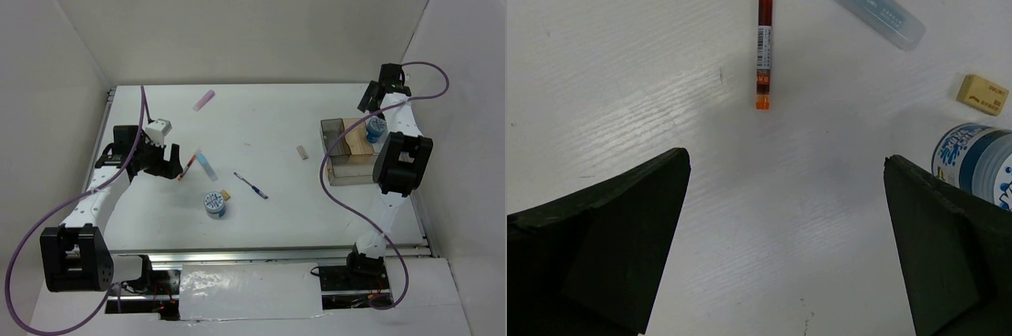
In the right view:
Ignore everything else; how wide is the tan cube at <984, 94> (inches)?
0.9 inches or so.
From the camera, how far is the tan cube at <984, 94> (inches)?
Roughly 10.8 inches.
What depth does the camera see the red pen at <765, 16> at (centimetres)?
About 24.7 centimetres from the camera.
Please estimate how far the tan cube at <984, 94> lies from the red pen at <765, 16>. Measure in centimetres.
Around 17.5 centimetres, point to point.
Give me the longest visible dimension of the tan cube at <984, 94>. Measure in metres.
Roughly 0.036 metres.
